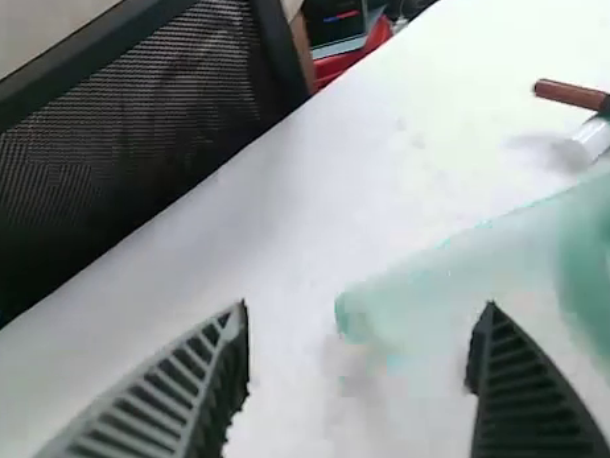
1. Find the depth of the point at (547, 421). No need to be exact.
about 10 cm
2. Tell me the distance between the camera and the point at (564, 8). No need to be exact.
about 44 cm
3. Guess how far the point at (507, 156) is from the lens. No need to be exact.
about 35 cm
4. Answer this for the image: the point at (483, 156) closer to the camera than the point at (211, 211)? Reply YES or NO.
YES
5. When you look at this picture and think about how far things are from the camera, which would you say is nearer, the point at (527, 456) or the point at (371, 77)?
the point at (527, 456)
